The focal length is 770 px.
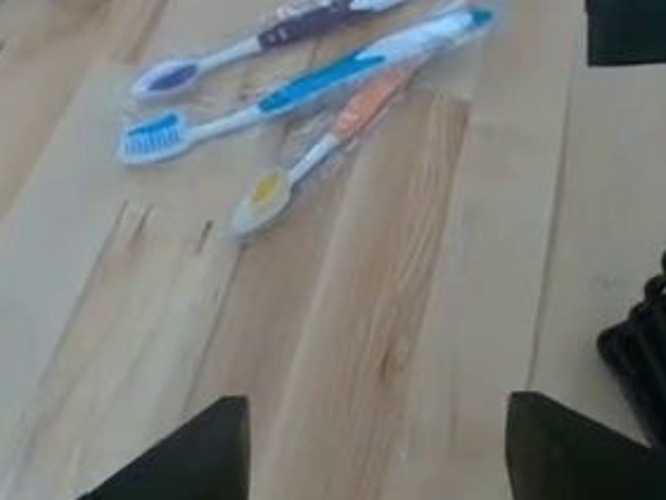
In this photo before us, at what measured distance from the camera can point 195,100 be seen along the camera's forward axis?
34.8 cm

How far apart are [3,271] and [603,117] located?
0.27 m

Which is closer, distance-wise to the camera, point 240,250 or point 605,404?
point 605,404

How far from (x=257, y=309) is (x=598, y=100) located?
0.20 metres

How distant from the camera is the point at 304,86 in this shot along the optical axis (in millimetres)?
345

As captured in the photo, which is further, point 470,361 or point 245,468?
point 470,361

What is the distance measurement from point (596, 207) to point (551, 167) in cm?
2.7

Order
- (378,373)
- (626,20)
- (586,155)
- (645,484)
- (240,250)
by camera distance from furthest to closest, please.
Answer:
(586,155)
(240,250)
(378,373)
(626,20)
(645,484)

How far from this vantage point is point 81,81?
35.1 centimetres

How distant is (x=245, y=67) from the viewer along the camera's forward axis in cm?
36.1

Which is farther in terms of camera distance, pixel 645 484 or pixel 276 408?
pixel 276 408

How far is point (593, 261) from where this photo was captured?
32.1cm

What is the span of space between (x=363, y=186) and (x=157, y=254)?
92 mm

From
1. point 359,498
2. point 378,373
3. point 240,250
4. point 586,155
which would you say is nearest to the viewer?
point 359,498

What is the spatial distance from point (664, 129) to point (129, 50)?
254mm

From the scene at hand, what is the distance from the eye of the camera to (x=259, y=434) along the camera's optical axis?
0.27 metres

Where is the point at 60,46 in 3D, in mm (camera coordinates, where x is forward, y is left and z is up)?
(361, 129, 96)

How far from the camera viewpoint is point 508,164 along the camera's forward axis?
13.57 inches

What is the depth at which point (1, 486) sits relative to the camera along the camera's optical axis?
256mm

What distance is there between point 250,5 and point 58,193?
139 mm

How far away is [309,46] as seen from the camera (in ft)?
1.22

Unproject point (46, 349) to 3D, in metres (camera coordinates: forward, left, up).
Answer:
(0.284, 0.107, -0.037)

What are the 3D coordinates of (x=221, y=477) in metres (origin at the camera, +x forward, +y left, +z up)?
(0.082, 0.012, -0.025)
